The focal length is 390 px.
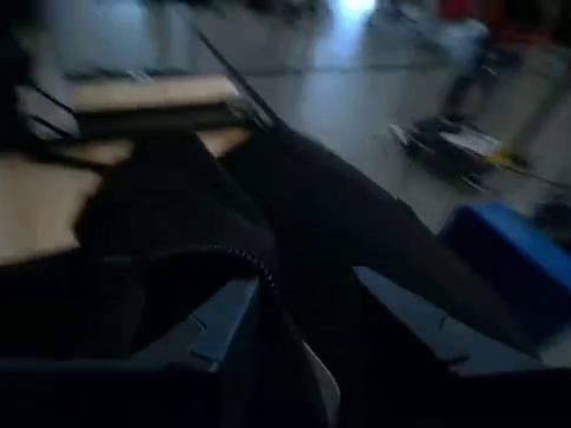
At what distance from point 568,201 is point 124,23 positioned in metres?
3.222

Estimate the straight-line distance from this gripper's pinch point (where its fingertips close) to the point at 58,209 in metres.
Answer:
0.453

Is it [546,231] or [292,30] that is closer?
[546,231]

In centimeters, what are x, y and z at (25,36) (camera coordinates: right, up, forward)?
(-31.7, 21.7, 45.3)

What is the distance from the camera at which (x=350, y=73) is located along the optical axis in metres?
3.107

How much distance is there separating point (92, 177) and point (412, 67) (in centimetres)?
349.9

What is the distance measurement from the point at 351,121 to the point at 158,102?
206.1cm

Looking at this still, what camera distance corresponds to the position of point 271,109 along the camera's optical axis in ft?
8.065

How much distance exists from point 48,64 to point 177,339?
1.913 ft

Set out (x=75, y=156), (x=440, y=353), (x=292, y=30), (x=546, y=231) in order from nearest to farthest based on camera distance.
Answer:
(x=440, y=353) → (x=75, y=156) → (x=546, y=231) → (x=292, y=30)

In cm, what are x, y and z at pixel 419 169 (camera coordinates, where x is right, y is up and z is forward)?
(78.9, 26.5, 233.2)

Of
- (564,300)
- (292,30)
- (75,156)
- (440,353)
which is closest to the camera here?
(440,353)

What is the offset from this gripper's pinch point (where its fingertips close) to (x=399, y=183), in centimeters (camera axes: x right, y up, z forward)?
(62.5, 18.8, 208.0)

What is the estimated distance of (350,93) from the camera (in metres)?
2.850

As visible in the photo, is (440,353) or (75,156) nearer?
(440,353)

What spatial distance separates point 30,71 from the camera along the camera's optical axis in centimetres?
47.1

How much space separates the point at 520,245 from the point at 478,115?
1708 mm

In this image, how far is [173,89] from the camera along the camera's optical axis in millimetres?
703

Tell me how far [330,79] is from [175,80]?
242.5cm

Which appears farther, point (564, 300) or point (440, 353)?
point (564, 300)

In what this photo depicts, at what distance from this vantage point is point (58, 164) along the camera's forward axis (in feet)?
1.688

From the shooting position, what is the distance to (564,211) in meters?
2.243

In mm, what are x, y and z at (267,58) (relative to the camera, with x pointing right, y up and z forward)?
(-146, 1204, 2996)

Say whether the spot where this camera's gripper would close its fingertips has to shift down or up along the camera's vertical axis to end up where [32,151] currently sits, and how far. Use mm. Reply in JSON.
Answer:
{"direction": "up", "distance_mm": 106}

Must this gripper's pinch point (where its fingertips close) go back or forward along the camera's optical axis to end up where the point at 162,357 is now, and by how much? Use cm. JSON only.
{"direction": "back", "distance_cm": 5.2}

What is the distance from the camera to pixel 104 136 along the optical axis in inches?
22.00

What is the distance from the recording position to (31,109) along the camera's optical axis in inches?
19.90
